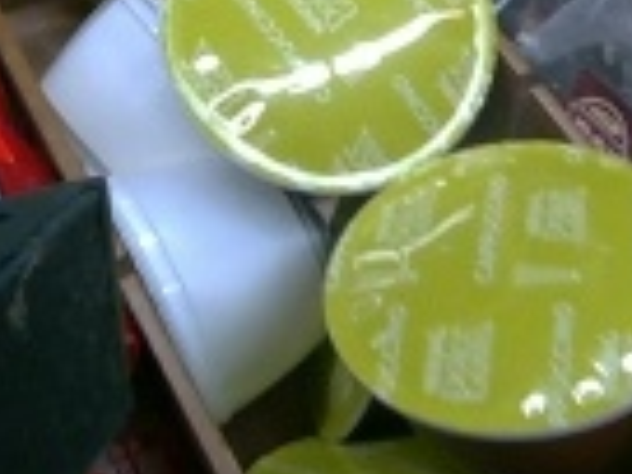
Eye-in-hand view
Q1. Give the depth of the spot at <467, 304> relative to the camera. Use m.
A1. 0.133m

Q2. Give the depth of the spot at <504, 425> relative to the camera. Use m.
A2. 0.120m

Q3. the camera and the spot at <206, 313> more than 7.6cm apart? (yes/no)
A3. Yes

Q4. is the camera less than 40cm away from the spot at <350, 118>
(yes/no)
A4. Yes

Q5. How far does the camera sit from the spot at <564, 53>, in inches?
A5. 7.1in

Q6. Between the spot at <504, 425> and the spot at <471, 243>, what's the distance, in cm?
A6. 3.0cm

